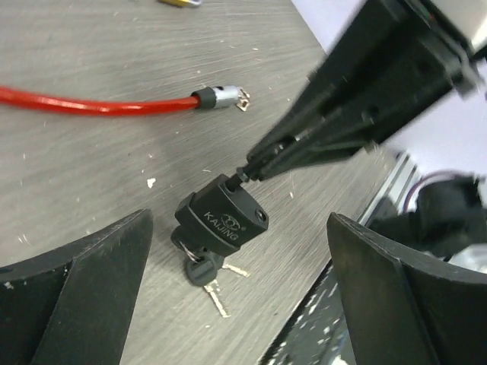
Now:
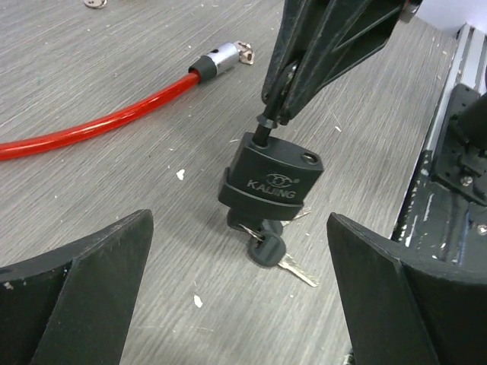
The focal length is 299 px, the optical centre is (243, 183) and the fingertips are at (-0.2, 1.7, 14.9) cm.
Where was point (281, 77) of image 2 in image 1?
[269, 149]
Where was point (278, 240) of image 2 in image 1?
[213, 266]
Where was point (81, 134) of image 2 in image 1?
[73, 108]
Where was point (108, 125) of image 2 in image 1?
[103, 110]
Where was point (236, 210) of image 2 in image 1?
[185, 230]
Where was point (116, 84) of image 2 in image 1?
[122, 74]
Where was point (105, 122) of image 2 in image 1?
[102, 106]
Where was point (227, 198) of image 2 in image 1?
[183, 218]
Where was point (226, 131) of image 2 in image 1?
[202, 160]
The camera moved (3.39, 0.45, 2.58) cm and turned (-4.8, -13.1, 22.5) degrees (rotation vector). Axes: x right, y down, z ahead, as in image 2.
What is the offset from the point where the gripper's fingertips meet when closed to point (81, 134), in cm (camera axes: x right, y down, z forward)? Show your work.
Same point in image 1: (73, 108)
Lens distortion: small
Corrected for the turn = (73, 108) rotated by (4.8, 13.1, -22.5) degrees = (133, 143)
Parallax in x = 133 − 81 = 52 px
Pixels from centre = 133 − 243 = -110 px
Depth = (focal length × move right − pixels from centre × move ahead) / parallax = (299 × 3.39 − (-110) × 2.58) / 52 = (1013.61 − (-283.8)) / 52 = 1297.41 / 52 = 25.0 cm
Right of the camera ≈ -13.7 cm
Down from the camera ≈ -4.1 cm
From the fingertips = (right, down, depth) − fingertips = (-13.7, -4.1, 25.0) − (-0.2, 1.7, 14.9) = (-13.5, -5.8, 10.1) cm
Between the fingers? no
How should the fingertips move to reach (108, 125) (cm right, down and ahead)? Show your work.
Same point in image 1: (103, 110)
Lens distortion: small
Corrected for the turn = (103, 110) rotated by (4.8, 13.1, -22.5) degrees = (156, 134)
Parallax in x = 156 − 108 = 48 px
Pixels from centre = 156 − 243 = -87 px
Depth = (focal length × move right − pixels from centre × move ahead) / parallax = (299 × 3.39 − (-87) × 2.58) / 48 = (1013.61 − (-224.46)) / 48 = 1238.07 / 48 = 25.8 cm
Right of the camera ≈ -11.8 cm
Down from the camera ≈ -5.1 cm
From the fingertips = (right, down, depth) − fingertips = (-11.8, -5.1, 25.8) − (-0.2, 1.7, 14.9) = (-11.6, -6.8, 10.9) cm
Between the fingers? no
